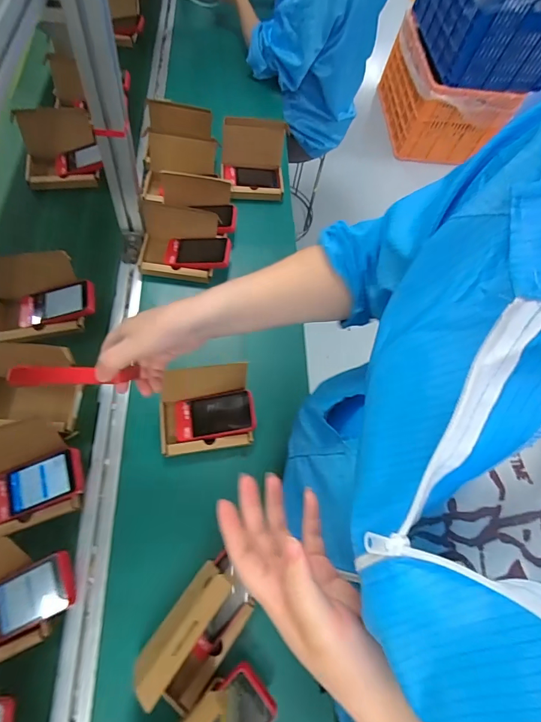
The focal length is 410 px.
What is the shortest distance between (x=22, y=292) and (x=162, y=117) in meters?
0.475

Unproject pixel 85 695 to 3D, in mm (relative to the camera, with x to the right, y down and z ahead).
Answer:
(-225, 396, 544)

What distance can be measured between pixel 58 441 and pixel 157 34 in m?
1.527

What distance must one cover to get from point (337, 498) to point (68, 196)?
2.773 feet

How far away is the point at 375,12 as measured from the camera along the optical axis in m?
0.999

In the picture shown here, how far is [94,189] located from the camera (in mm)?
875

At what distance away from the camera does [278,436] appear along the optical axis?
2.205ft

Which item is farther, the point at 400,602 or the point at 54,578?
the point at 54,578

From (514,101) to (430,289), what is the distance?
2.235 m

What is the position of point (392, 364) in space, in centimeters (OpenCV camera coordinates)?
(8.1, 0.0, 27.9)

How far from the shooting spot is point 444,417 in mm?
252

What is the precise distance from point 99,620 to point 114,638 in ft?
0.097

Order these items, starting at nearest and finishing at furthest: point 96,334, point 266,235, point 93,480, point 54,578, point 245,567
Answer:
1. point 245,567
2. point 54,578
3. point 93,480
4. point 96,334
5. point 266,235

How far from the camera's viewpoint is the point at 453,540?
253mm

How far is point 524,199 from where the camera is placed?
0.212 m

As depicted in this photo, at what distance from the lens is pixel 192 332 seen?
41.1 centimetres

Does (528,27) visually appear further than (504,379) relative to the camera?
Yes

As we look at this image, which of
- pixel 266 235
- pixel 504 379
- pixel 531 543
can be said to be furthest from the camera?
pixel 266 235

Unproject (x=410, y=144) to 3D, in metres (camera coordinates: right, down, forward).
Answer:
(0.733, -1.159, 2.052)

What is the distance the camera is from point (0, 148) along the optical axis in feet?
2.634

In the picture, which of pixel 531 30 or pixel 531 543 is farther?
pixel 531 30

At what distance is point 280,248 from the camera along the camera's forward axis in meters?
0.818

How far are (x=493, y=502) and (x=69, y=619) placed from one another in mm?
565
